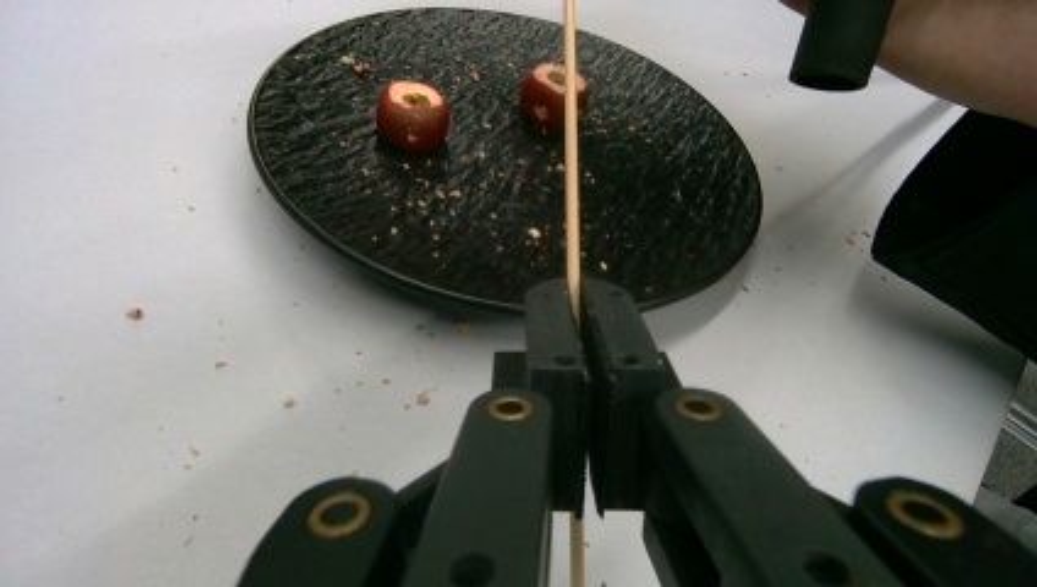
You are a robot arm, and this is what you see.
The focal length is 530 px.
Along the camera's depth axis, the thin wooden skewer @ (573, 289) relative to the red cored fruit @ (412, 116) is closer.
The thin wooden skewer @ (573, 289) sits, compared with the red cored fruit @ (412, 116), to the right in the photo.
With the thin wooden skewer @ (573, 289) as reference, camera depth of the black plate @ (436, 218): farther.
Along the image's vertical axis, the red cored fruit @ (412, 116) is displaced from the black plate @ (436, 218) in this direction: up.
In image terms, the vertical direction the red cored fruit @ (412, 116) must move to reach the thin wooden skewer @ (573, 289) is down.
